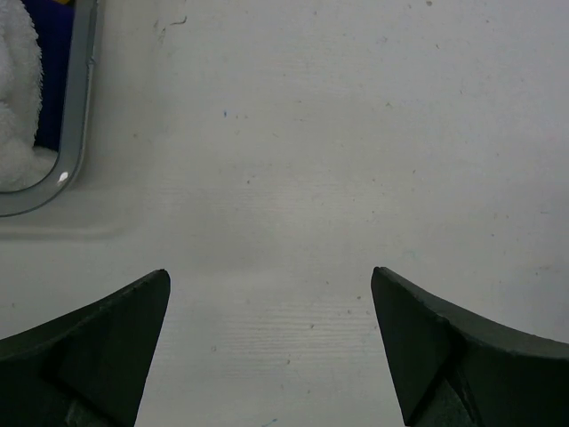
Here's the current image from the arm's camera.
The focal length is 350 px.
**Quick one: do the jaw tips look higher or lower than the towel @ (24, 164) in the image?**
lower

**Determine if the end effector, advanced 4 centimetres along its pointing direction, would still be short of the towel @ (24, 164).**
yes

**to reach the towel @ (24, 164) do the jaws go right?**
no

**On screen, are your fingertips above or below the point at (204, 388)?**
above

